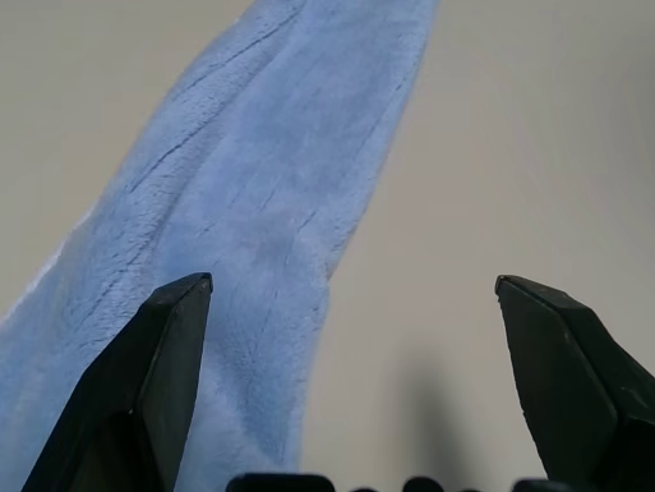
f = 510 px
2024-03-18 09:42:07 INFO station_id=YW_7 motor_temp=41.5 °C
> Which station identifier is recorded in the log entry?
YW_7
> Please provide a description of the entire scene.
A soft, light blue cloth lies across a plain beige surface, extending from the lower left towards the top of the picture. Two black gripper fingers reach in from the lower left and lower right, with more dark parts visible along the bottom edge. A faint shadow falls on the surface between the fingers.
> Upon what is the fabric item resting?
The fabric item is resting on a plain beige surface.
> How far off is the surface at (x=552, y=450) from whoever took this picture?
From the viewpoint of this photo, the surface at (x=552, y=450) is 3.7 inches away.
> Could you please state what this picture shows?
The picture shows the two black fingers of an open gripper above a pale surface on which a fuzzy blue cloth is lying.
